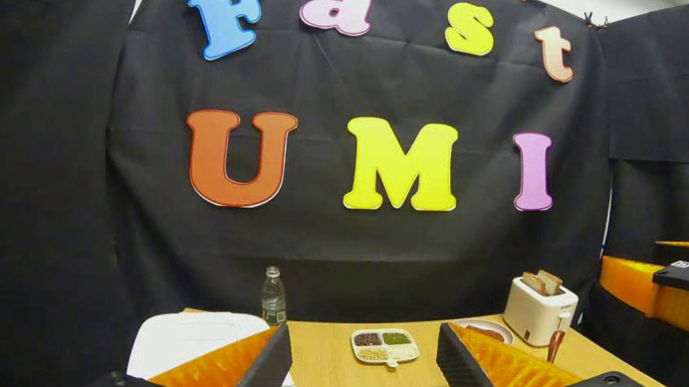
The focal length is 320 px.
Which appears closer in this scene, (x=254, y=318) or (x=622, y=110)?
(x=254, y=318)

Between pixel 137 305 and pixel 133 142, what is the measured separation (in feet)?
1.81

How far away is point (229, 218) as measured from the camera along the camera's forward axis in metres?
0.82

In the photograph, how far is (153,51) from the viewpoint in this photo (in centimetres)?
74.0

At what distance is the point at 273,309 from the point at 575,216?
97.6 centimetres

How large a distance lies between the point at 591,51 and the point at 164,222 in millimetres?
1567

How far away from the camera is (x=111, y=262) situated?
710 mm

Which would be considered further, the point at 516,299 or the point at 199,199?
the point at 199,199

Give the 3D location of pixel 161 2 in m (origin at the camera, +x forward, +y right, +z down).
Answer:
(0.716, -0.613, -0.685)

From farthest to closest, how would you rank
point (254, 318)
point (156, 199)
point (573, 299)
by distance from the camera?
point (156, 199)
point (573, 299)
point (254, 318)

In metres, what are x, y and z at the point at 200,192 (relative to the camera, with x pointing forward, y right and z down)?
(0.809, -0.395, -0.003)

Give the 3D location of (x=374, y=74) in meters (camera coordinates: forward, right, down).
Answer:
(0.842, 0.079, -0.385)

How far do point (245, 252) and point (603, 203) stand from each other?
3.851ft

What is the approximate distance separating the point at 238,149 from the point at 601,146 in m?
1.15

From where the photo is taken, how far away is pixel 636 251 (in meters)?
0.73

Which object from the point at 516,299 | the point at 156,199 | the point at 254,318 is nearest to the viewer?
the point at 254,318

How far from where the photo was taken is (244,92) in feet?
2.64

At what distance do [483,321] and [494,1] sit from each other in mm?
1178

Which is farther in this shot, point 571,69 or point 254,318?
point 571,69

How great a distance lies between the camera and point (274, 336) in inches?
5.35

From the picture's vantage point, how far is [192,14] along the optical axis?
746 mm

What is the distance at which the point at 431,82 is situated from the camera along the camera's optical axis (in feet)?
2.83

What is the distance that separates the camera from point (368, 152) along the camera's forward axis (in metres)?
0.87
